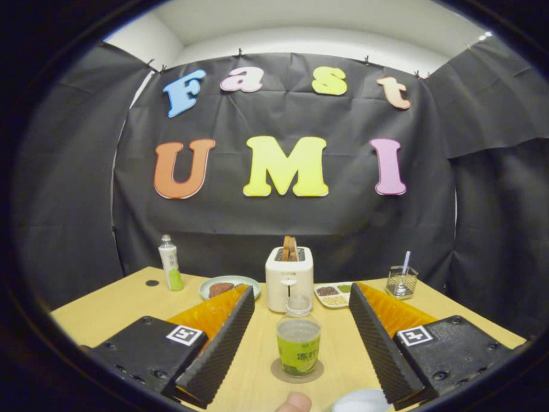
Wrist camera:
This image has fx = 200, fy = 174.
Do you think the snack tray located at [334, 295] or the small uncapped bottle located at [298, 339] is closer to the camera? The small uncapped bottle
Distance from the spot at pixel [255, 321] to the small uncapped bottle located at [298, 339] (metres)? 0.277 metres
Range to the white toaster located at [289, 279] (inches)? 17.9 inches
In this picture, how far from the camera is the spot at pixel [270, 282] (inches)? 18.6 inches
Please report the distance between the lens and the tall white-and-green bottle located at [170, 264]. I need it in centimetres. 54.6 centimetres
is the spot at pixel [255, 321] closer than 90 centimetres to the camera Yes
